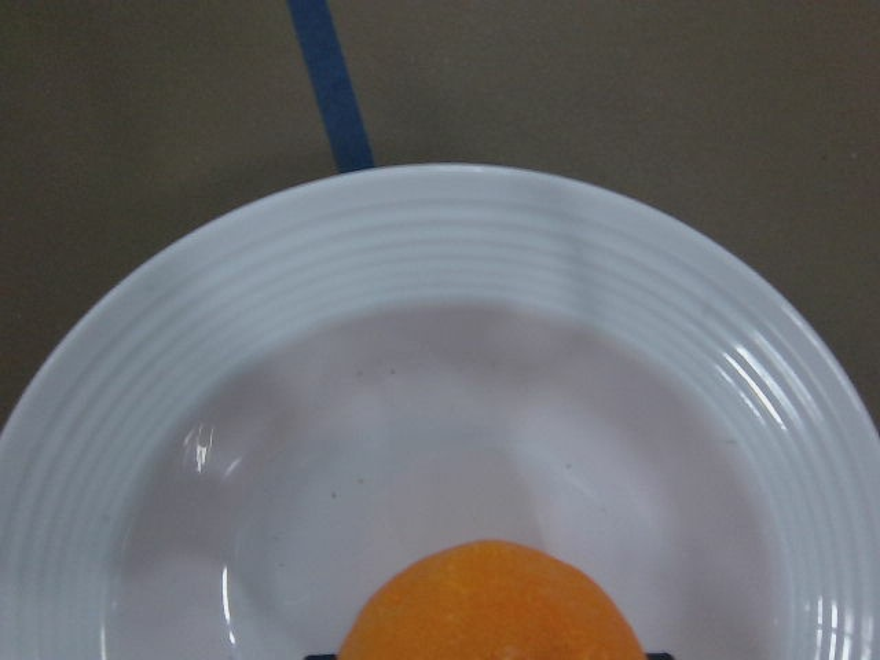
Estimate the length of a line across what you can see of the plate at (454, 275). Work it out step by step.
Actual size ≈ 19.0 cm
Edges: (14, 412), (865, 412)
Size in the image = 865 − 14 = 851 px
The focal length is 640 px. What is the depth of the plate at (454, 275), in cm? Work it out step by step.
Distance = focal length × actual size ÷ size in the image = 640 × 19.0 ÷ 851 = 14.3 cm
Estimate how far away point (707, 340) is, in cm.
15.1
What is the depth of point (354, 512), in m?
0.168
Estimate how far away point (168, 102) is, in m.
0.163
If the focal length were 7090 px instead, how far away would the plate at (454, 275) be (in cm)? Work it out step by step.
Distance = focal length × actual size ÷ size in the image = 7090 × 19.0 ÷ 851 = 158.3 cm
